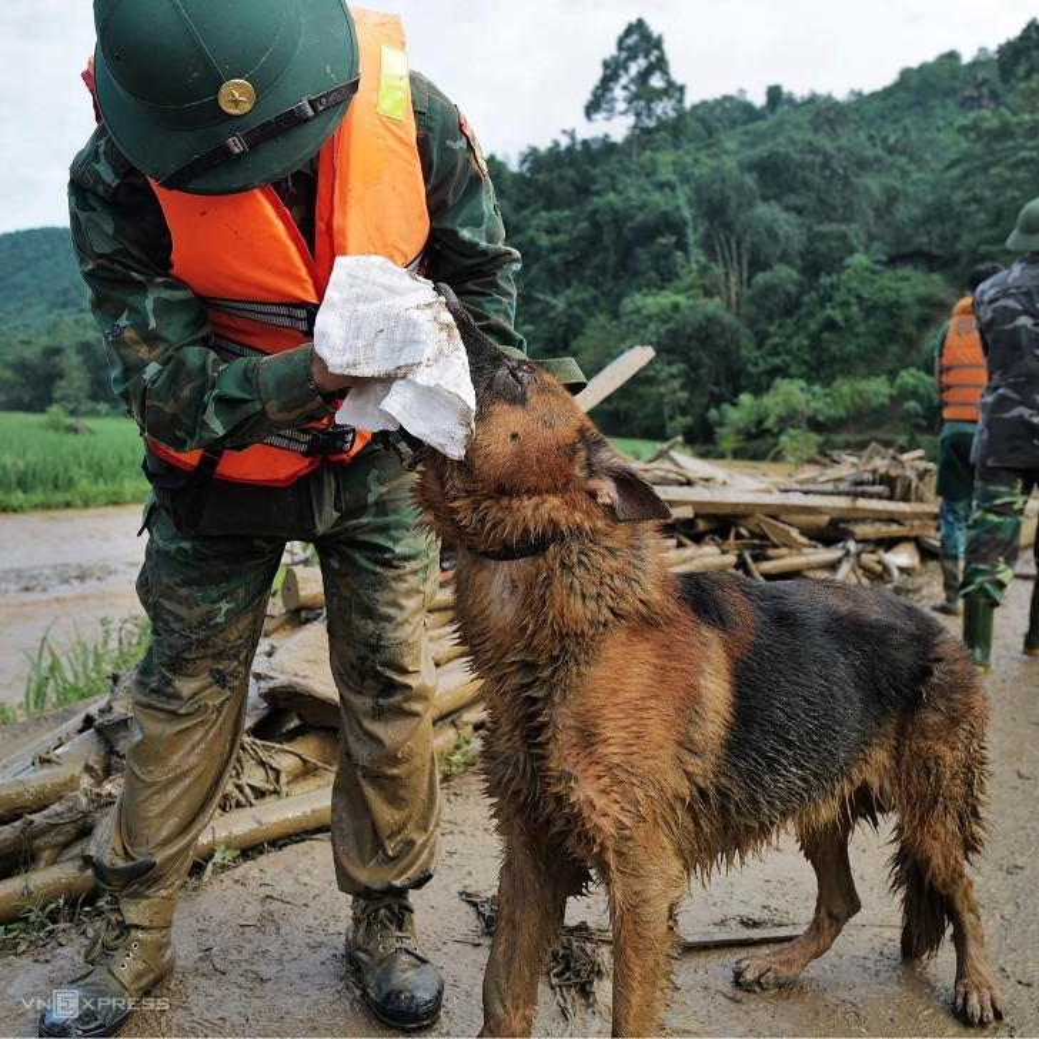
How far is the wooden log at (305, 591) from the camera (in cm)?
597.3
